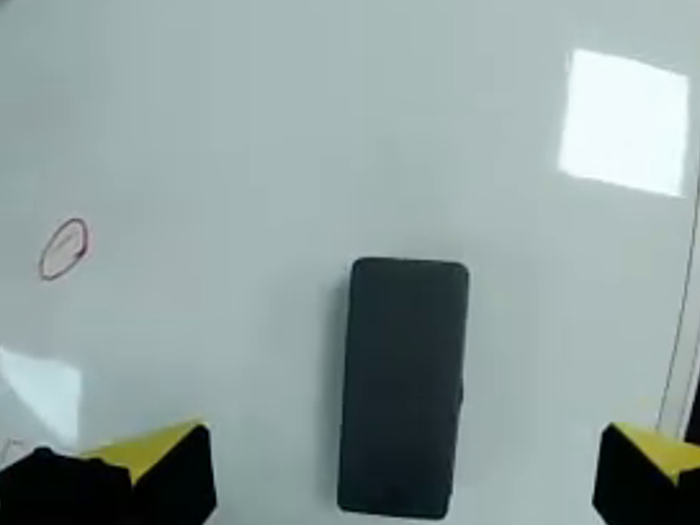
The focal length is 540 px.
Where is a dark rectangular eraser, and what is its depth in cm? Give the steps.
Position in the image: (405, 320)
Opposite edges: (345, 384), (461, 392)
Span in pixels = sqrt((461 - 345)^2 + (392 - 384)^2) = 116 px
Physical span ≈ 4.7 cm
Depth = focal length * physical span / span in pixels = 540 * 4.7 / 116 = 21.9 cm
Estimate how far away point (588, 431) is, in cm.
24.2
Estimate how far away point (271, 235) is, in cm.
25.9
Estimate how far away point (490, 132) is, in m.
0.257
